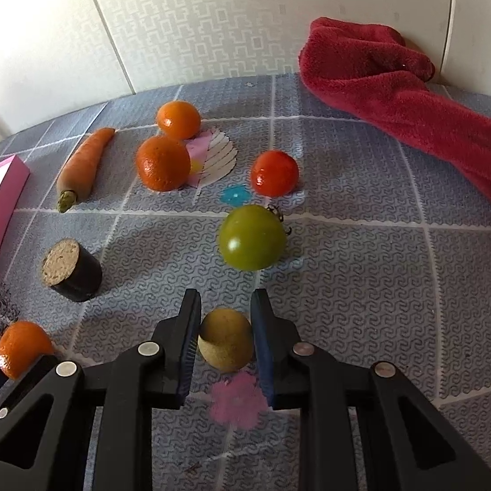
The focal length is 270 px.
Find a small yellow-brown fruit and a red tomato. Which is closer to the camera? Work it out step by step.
Small yellow-brown fruit: at (225, 338), depth ≈ 10.7 cm
Red tomato: at (274, 173), depth ≈ 15.7 cm
Depths: 10.7 < 15.7
Answer: small yellow-brown fruit
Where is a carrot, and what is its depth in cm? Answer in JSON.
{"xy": [84, 168], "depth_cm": 19.9}
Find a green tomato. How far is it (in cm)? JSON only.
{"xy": [252, 243], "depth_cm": 12.8}
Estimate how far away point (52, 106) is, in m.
0.33
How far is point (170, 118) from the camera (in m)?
0.20
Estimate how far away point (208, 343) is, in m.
0.11
